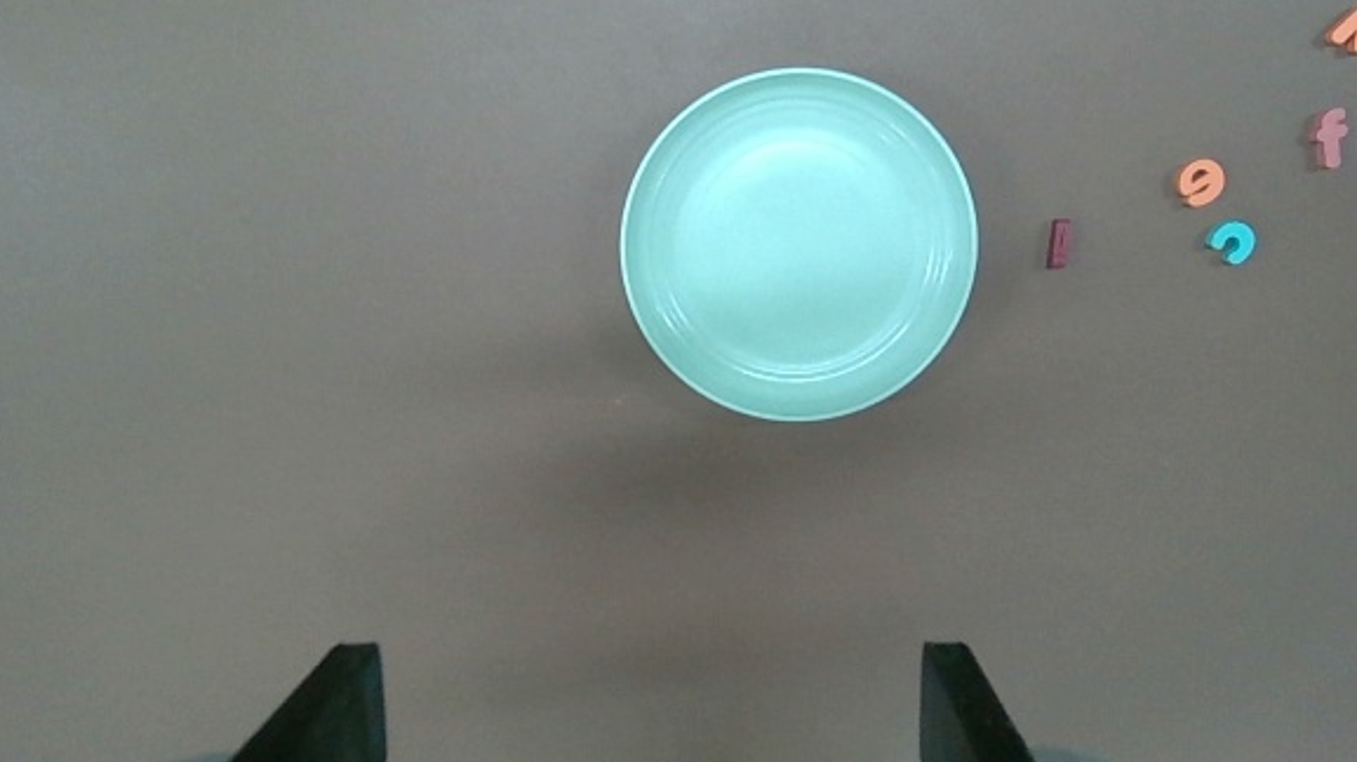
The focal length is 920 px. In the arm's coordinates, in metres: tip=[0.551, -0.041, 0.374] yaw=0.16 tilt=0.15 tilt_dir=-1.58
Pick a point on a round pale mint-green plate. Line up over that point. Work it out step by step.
Round pale mint-green plate: at (803, 215)
Where the gripper would land: (710, 277)
Offset right in the picture ≈ 0.053 m
Offset up in the picture ≈ 0.035 m
Picture right, in the arm's axes = (cos(yaw), sin(yaw)) = (cos(0.16), sin(0.16)) = (0.987, 0.159)
Picture up, in the arm's axes = (-sin(yaw), cos(yaw)) = (-0.159, 0.987)
Move = offset right × picture right + offset up × picture up = 0.053 × (0.987, 0.159) + 0.035 × (-0.159, 0.987) = (0.047, 0.043) m
Goal = tip + move = (0.551, -0.041) + (0.047, 0.043) = (0.598, 0.002) m
Distance to move = √(0.047² + 0.043²) = 0.064 m
Lined up already (within 0.02 m)? 0.064 ≥ 0.02, so no
